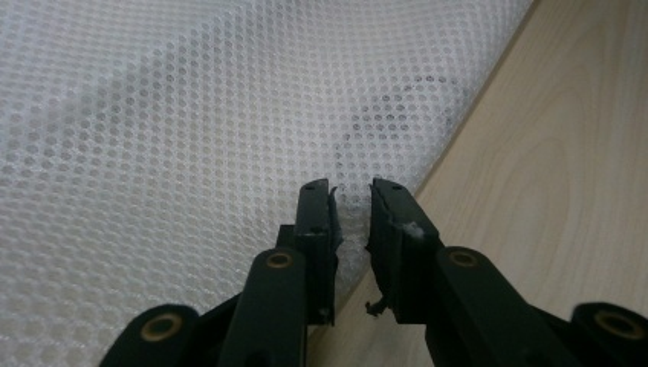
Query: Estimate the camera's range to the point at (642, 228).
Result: Around 5.0 inches
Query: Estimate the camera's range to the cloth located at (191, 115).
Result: Around 5.0 inches
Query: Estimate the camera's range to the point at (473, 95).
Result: Around 5.7 inches
